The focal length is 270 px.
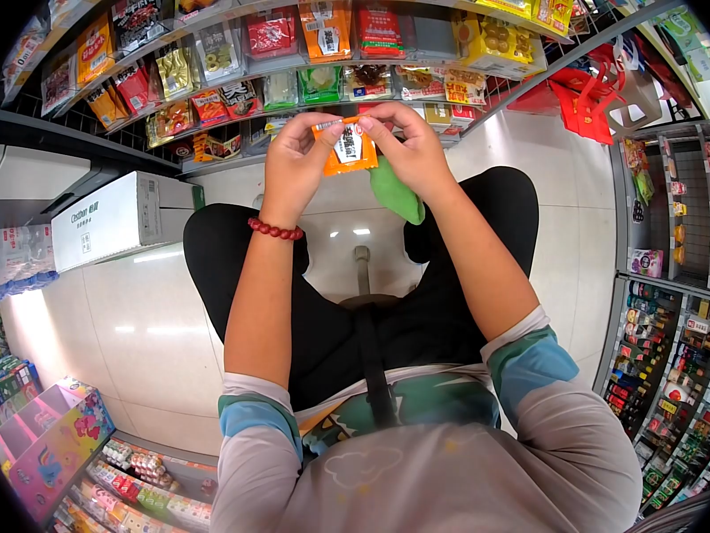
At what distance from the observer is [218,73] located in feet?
1.140

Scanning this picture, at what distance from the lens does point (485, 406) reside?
365 millimetres

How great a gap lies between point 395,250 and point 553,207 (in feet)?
2.457

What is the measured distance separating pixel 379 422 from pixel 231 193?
2.866ft

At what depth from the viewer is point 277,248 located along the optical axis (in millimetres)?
303

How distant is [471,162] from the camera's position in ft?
2.941

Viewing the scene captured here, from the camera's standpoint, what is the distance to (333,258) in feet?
2.969

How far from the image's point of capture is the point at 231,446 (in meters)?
0.234

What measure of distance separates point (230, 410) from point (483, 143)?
1.085m

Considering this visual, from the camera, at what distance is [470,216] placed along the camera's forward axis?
12.00 inches

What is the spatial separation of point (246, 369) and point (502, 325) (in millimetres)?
351

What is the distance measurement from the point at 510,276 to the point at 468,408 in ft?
0.683

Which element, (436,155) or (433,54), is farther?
(433,54)

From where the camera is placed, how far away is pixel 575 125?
1.792 ft

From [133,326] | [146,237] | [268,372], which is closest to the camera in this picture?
[268,372]

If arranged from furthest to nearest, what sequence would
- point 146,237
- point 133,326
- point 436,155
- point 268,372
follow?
point 133,326 > point 146,237 > point 268,372 > point 436,155

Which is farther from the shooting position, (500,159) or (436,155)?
(500,159)

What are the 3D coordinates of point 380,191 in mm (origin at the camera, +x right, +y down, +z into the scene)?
(33, -101, 353)

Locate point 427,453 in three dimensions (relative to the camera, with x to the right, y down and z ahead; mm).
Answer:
(80, 211, 247)

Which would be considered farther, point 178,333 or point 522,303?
point 178,333

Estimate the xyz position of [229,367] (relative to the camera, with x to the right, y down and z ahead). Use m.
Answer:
(-0.168, 0.134, 0.317)

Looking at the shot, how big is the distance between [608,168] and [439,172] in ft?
4.963

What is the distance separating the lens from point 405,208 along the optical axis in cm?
35.1
